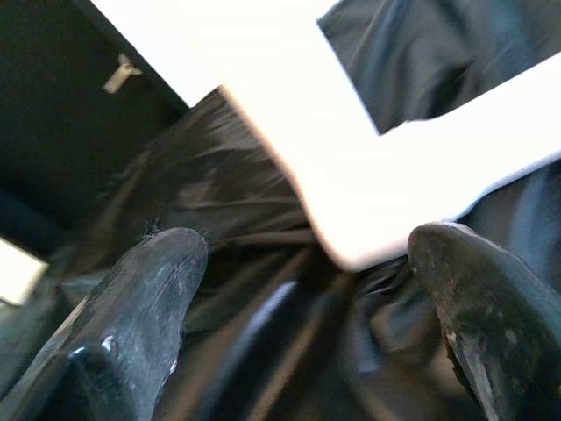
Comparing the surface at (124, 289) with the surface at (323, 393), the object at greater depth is the surface at (323, 393).
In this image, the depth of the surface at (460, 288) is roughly 0.078m.
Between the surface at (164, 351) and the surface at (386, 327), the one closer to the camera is the surface at (164, 351).
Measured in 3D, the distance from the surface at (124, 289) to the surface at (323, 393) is 0.082m.
